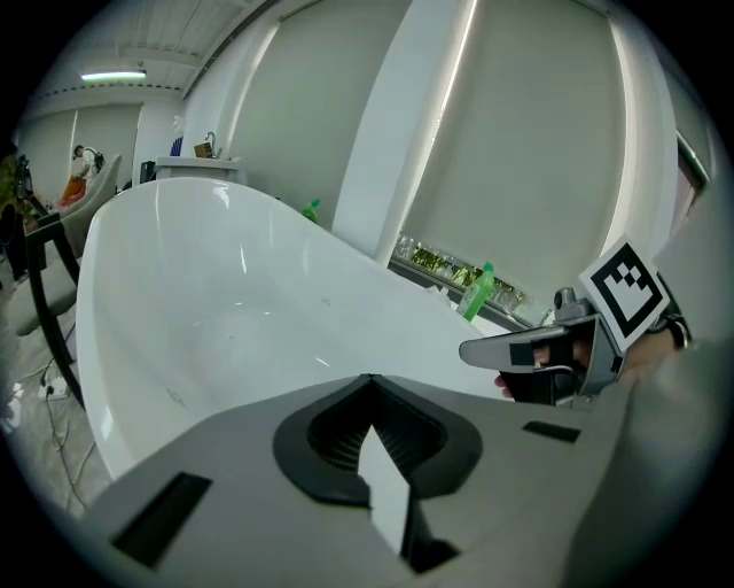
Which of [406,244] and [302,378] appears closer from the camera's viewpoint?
[302,378]

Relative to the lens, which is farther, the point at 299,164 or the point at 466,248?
the point at 299,164

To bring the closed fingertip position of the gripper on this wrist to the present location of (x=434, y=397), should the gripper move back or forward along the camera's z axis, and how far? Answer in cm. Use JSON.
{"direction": "back", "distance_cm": 3.9}

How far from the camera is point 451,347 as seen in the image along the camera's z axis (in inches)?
16.31

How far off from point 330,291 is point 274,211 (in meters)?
0.439

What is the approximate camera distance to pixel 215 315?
0.587 metres

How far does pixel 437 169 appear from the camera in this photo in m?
0.526

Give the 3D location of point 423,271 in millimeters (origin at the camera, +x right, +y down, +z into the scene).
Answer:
(273, -103, 826)

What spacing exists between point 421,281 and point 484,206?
415 mm

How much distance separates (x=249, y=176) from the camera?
0.974m

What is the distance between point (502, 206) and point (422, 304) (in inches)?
17.92

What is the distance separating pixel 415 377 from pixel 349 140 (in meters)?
0.980

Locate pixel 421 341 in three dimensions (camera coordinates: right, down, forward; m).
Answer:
(0.149, 0.138, 0.465)

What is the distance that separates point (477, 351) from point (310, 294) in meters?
0.577

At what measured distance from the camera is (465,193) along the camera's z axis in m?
0.513

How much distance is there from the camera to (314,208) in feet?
2.343

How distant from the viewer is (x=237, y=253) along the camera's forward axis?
2.130 feet

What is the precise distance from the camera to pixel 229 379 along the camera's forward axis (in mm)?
436

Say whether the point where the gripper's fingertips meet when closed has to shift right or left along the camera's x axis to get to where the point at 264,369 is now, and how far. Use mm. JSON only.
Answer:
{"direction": "left", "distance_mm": 369}

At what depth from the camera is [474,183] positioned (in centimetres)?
48.7

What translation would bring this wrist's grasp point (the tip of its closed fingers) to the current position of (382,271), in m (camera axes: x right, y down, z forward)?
(0.033, -0.113, 0.382)

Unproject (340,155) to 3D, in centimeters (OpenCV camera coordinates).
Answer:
(-13.0, -63.3, 67.3)

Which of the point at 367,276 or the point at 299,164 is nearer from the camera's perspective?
the point at 367,276

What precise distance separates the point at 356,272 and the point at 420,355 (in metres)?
0.313

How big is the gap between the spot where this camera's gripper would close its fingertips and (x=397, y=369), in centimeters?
45.7
